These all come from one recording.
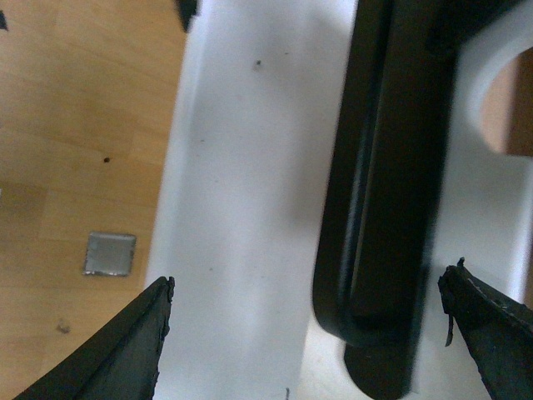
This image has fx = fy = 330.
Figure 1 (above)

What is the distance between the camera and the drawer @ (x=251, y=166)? about 27.3 centimetres
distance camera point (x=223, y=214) about 26.1 centimetres
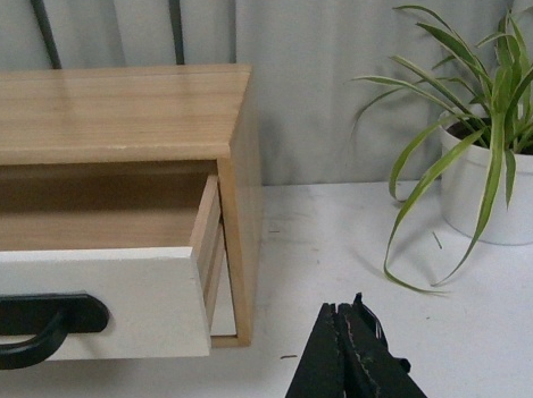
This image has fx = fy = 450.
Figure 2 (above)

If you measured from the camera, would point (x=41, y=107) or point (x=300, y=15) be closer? point (x=41, y=107)
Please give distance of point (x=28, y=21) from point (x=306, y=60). about 36.4 centimetres
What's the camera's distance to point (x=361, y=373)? about 7.5 centimetres
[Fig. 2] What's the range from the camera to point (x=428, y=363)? about 40.9 centimetres
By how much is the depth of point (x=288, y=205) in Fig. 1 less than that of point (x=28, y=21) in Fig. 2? 29.9 centimetres
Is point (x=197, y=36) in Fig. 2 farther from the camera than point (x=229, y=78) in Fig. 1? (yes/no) yes
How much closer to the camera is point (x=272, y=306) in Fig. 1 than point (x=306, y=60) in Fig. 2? 31.8 centimetres
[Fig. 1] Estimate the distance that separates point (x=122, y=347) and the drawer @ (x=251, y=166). about 21.1 centimetres
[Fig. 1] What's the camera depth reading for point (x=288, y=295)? about 30.5 centimetres
